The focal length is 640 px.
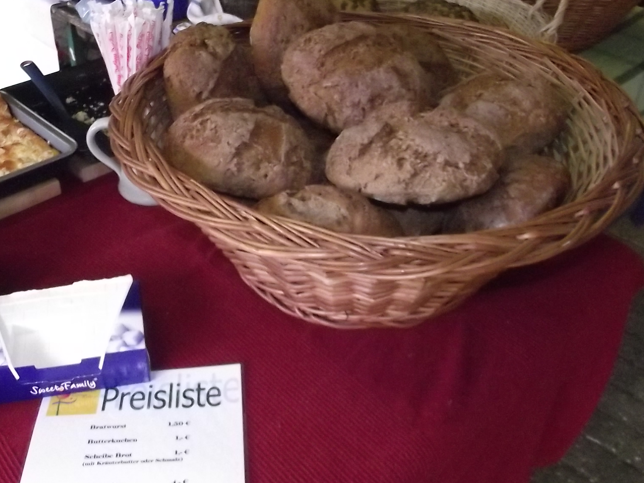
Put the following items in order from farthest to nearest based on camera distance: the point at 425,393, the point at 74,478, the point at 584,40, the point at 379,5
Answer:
the point at 584,40, the point at 379,5, the point at 425,393, the point at 74,478

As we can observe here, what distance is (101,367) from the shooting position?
0.61 m

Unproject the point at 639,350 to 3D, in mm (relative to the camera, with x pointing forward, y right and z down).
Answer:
(1651, 790, 271)

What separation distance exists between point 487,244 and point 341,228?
13cm

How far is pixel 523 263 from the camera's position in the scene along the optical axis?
561 millimetres

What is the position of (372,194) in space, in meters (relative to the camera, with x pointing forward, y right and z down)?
(0.62, 0.05, -0.05)

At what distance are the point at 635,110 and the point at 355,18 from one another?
0.41 meters

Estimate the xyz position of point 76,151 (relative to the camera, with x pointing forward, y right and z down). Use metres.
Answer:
(0.94, -0.37, -0.13)

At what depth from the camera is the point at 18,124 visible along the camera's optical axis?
974 mm

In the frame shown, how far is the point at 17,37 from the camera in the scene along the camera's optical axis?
1.83m

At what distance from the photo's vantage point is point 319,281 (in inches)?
23.8

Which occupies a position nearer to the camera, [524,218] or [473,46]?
[524,218]

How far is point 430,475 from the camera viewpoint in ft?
2.00

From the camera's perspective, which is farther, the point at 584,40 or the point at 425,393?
the point at 584,40

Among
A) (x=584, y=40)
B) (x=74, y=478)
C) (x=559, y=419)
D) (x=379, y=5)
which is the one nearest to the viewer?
(x=74, y=478)

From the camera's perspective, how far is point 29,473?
562 mm

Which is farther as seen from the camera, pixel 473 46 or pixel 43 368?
pixel 473 46

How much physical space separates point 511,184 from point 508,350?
189 millimetres

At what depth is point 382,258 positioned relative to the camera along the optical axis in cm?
53

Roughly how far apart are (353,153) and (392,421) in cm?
26

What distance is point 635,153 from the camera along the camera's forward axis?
678mm

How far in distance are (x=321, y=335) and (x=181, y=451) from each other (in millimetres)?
199

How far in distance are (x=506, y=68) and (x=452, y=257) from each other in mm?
474
